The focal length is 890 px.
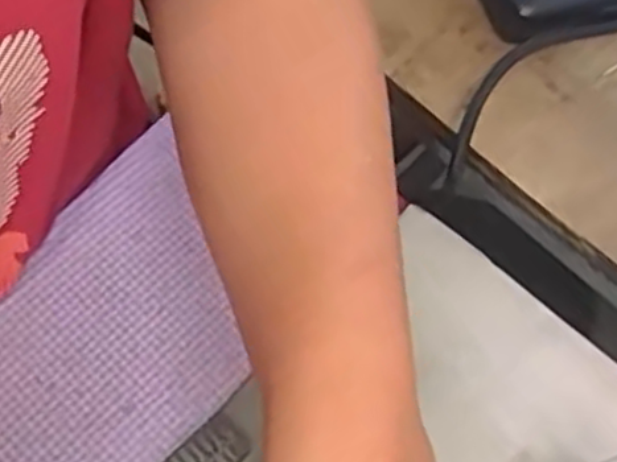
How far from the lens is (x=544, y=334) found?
0.386 meters

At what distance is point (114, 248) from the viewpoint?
1.215 feet

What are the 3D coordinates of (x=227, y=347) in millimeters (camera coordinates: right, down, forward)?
(-32, 46, 360)

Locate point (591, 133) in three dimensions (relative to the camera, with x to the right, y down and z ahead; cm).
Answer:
(12.4, -4.3, 38.5)

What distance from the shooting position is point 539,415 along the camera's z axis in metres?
0.364

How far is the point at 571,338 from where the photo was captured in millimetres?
388

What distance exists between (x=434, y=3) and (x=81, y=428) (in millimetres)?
238

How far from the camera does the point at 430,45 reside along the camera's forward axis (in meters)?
0.398

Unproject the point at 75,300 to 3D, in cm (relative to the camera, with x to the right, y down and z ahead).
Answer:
(-9.3, 2.7, 36.2)

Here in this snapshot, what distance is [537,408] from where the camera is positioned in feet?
1.203

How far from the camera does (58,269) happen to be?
36.5 cm

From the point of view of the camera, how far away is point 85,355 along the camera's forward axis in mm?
353

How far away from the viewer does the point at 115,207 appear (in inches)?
14.82
